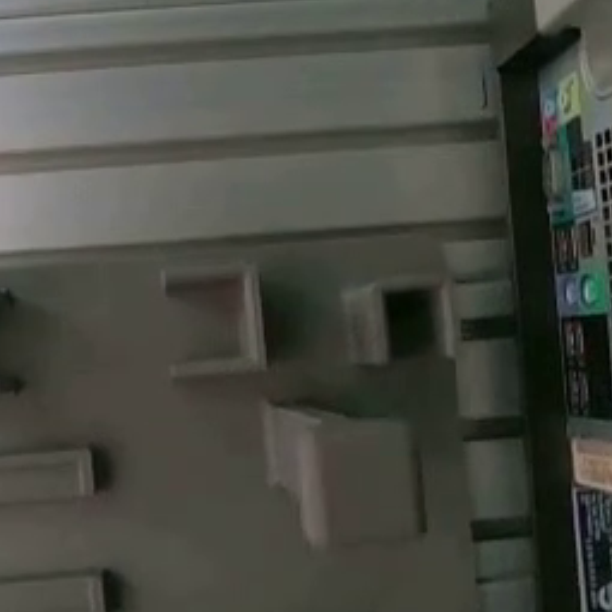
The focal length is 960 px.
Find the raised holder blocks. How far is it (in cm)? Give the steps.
Location: (346, 471)
Edge pixels: (336, 415), (348, 544)
Span in the image = √((348 − 336)² + (544 − 415)²) = 130 px
True span ≈ 3.1 cm
Depth = focal length × true span ÷ span in the image = 960 × 3.1 ÷ 130 = 22.9 cm
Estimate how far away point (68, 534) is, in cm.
36.2
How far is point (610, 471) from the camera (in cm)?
32.7
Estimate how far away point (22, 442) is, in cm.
36.4
